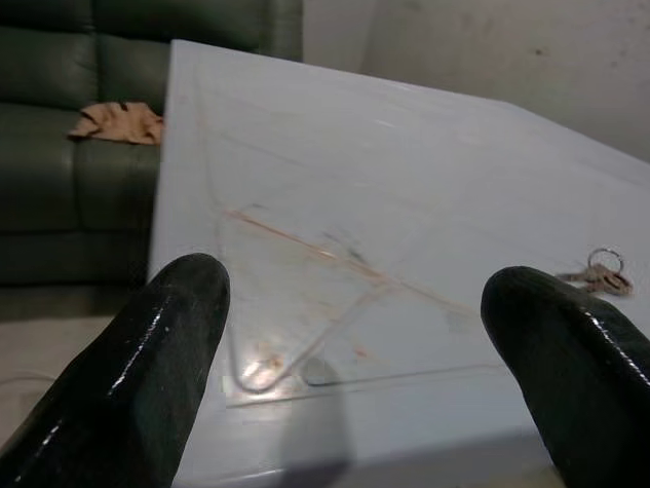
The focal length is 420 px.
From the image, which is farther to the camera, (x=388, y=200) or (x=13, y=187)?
(x=13, y=187)

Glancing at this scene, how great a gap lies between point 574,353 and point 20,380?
3.546 feet

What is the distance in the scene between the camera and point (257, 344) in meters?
0.176

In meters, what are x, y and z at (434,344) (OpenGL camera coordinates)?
(0.052, -0.048, -0.198)

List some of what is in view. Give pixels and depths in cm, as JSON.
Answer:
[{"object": "keys", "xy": [602, 274], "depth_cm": 28.9}]

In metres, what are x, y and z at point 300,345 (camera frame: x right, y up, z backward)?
(-0.010, -0.044, -0.181)

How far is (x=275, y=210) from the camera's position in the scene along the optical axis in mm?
279

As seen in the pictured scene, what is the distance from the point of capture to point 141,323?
6.9cm

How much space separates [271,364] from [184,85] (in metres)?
0.426

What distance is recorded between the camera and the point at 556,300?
0.078 metres

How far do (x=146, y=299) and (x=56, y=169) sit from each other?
3.195ft

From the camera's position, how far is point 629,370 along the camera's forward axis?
6.1 cm

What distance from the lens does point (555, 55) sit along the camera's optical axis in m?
0.977

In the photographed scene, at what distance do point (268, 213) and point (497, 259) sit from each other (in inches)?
6.16

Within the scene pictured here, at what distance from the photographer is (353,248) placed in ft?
0.845

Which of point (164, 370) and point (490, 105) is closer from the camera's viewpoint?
point (164, 370)

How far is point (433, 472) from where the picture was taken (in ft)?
0.501

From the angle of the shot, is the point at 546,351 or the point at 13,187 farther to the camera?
the point at 13,187
